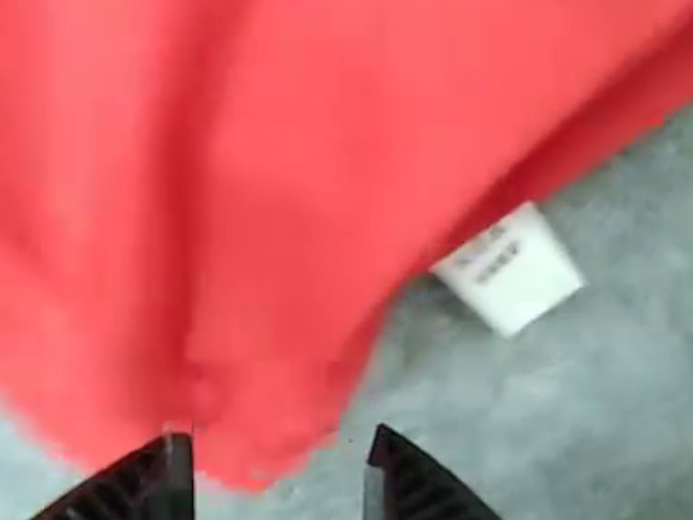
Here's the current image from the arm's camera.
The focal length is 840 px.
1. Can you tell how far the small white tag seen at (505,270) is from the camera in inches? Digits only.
5.4
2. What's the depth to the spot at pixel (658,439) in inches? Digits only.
5.8
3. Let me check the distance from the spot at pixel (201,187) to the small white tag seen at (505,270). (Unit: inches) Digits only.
2.0
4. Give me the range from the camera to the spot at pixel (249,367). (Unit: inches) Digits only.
5.0
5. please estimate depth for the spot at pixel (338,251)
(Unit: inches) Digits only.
4.8
